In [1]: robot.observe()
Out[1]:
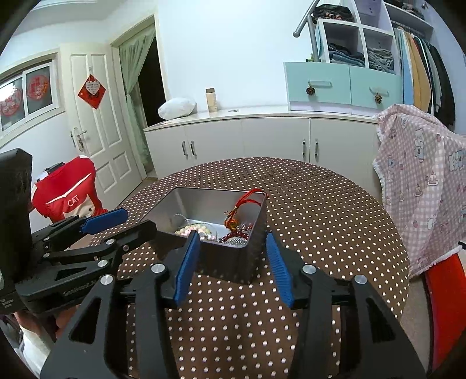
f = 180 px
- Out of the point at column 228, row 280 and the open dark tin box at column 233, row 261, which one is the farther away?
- The point at column 228, row 280
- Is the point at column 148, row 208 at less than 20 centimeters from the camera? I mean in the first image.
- No
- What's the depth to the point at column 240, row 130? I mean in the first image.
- 96.8 centimeters
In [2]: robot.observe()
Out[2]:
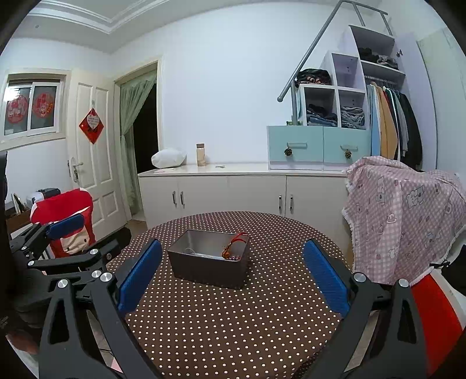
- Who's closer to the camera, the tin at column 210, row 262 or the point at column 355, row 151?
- The tin at column 210, row 262
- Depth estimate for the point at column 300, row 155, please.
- 109.0 centimeters
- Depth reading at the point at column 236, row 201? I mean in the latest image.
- 116.8 centimeters
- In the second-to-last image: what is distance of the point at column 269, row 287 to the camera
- 17.5 centimeters
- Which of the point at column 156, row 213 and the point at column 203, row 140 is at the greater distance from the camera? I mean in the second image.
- The point at column 203, row 140
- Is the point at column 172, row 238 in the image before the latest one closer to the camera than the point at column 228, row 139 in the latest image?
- Yes
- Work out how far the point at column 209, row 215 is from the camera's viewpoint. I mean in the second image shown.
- 63.8 centimeters
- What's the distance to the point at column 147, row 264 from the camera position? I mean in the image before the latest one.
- 22.3 centimeters
